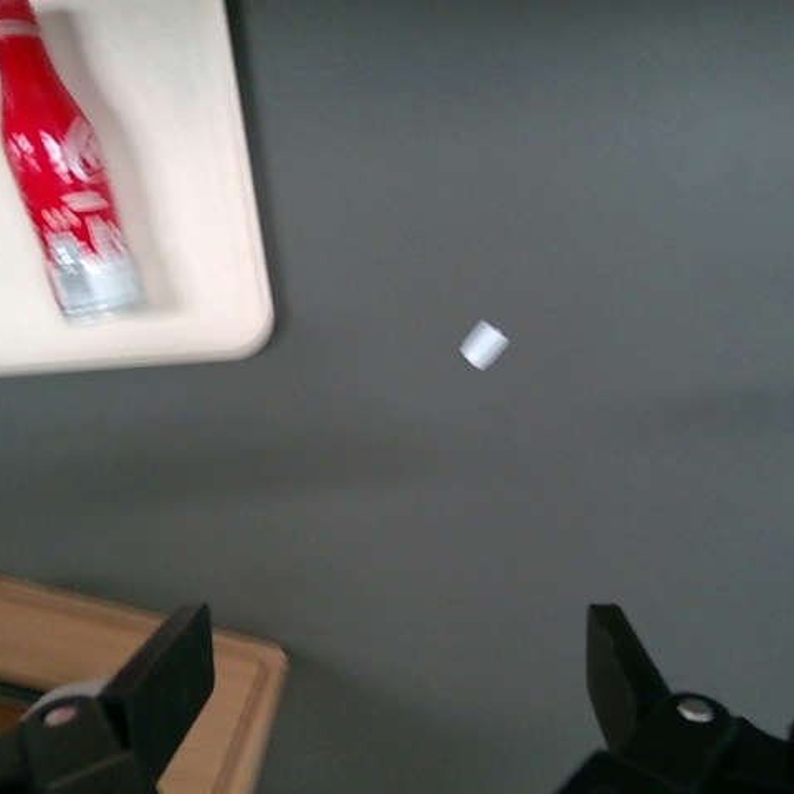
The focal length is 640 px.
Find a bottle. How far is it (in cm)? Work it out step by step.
Pixel: (48, 136)
Endpoints: (12, 170), (97, 142)
Apparent size = √((97 - 12)² + (170 - 142)²) = 89 px
True size ≈ 5.0 cm
Distance = focal length × true size / apparent size = 640 × 5.0 / 89 = 36.0 cm
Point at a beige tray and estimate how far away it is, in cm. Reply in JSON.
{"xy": [148, 65], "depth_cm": 39.7}
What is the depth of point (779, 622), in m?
0.544
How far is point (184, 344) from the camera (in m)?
0.455
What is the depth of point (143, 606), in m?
0.529
